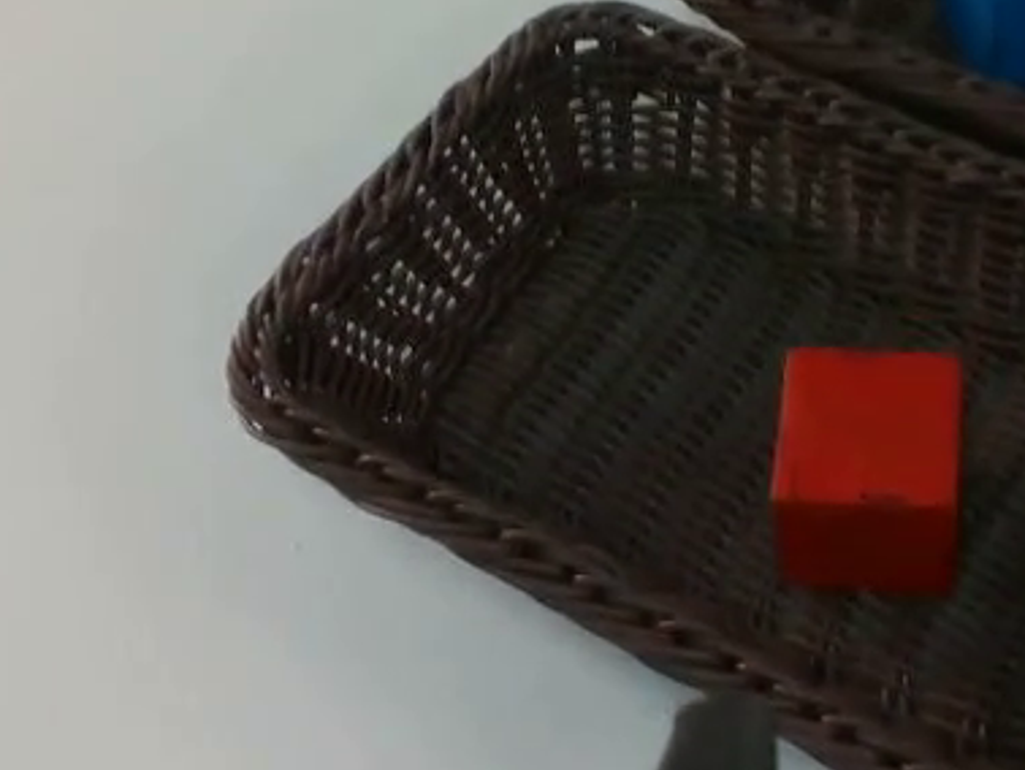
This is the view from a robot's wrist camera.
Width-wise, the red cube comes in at 49 mm.
